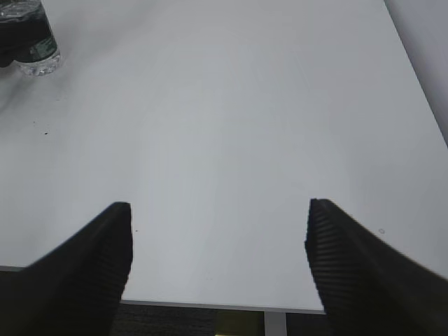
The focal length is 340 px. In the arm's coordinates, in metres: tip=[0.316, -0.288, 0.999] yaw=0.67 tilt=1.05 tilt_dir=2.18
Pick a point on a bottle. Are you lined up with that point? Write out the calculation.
Bottle: at (39, 59)
Spot straight below the gripper: (194, 334)
Gap right in the image ~ -0.215 m
Gap up in the image ~ 0.326 m
Image right, in the arm's axes = (cos(yaw), sin(yaw)) = (cos(0.67), sin(0.67)) = (0.784, 0.621)
Image up, in the arm's axes = (-sin(yaw), cos(yaw)) = (-0.621, 0.784)
Move = gap right * image right + gap up * image up = -0.215 * (0.784, 0.621) + 0.326 * (-0.621, 0.784) = (-0.371, 0.122) m
New position = tip + move = (0.316, -0.288) + (-0.371, 0.122) = (-0.055, -0.166) m
Length of the move = sqrt((-0.371)**2 + 0.122**2) = 0.391 m
Lined up (within 0.02 m)? 0.391 >= 0.02, so no
